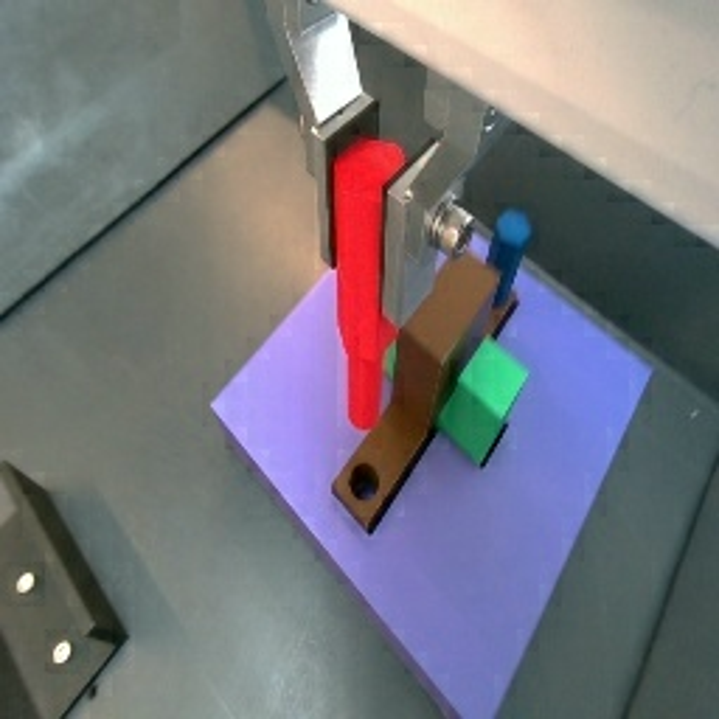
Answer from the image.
Question: Is the spot at pixel x=220, y=147 further away from the camera than the spot at pixel x=565, y=181? Write 1 for yes and 0 for no.
Answer: 1

Question: What is the true 3D distance from the spot at pixel x=127, y=301 to the spot at pixel x=195, y=419, in cm? No need to be exact. Leave out the unit.
Answer: 12

Question: Is it the spot at pixel x=195, y=419 or the spot at pixel x=234, y=602 that's closer to the camera?
Answer: spot at pixel x=234, y=602

Question: How far away does the spot at pixel x=523, y=282 sit from the point where this was shot, in cm? No need to be exact. Leave out the unit.
Answer: 35

Question: How far is the spot at pixel x=523, y=282 from the spot at pixel x=565, y=181, in cm? No need to be exact. Leave out the unit.
Answer: 8

Question: From where this photo was taken, how far away is the spot at pixel x=51, y=46, in cm? No need to be exact. Leave out the unit.
Answer: 42

Question: What's the distance to the spot at pixel x=127, y=301 from the camera position, in cm? No need to be exact. Leave out the unit.
Answer: 42

